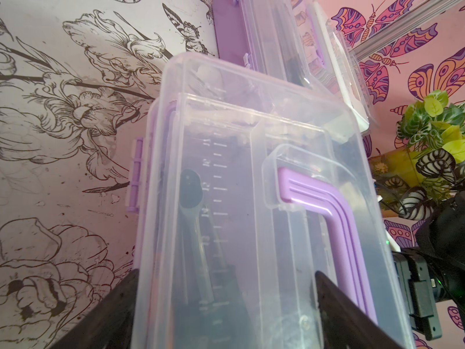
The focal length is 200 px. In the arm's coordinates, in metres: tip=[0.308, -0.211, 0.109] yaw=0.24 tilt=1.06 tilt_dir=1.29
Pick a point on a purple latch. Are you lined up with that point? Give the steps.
Purple latch: at (330, 199)
Where the gripper would land if it went straight down: (145, 271)
Gap right in the image ≈ 0.059 m
Gap up in the image ≈ 0.042 m
Image right, in the arm's axes = (cos(yaw), sin(yaw)) = (cos(0.24), sin(0.24)) = (0.971, 0.238)
Image up, in the arm's axes = (-sin(yaw), cos(yaw)) = (-0.238, 0.971)
Move = gap right × image right + gap up × image up = 0.059 × (0.971, 0.238) + 0.042 × (-0.238, 0.971) = (0.047, 0.055) m
New position = tip + move = (0.308, -0.211) + (0.047, 0.055) = (0.355, -0.156) m
Length of the move = √(0.047² + 0.055²) = 0.072 m
Lined up (within 0.02 m)? 0.072 ≥ 0.02, so no
